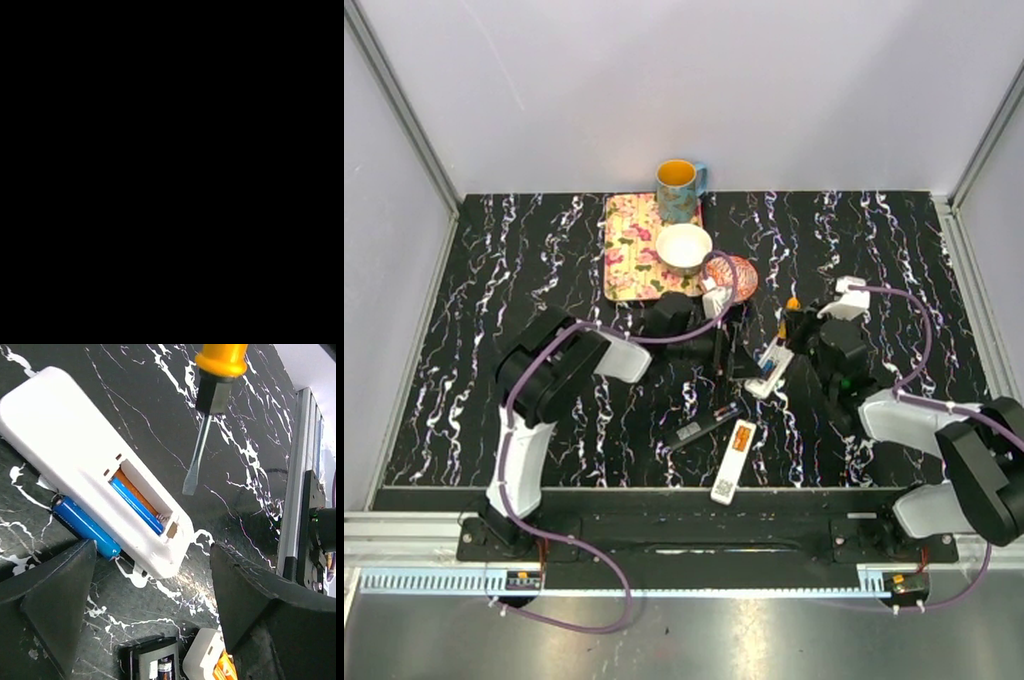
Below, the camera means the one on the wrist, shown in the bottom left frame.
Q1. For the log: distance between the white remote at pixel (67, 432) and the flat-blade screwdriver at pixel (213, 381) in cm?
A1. Roughly 7 centimeters.

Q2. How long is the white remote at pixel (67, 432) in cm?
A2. Roughly 13 centimeters.

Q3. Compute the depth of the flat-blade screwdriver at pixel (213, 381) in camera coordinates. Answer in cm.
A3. Roughly 10 centimeters.

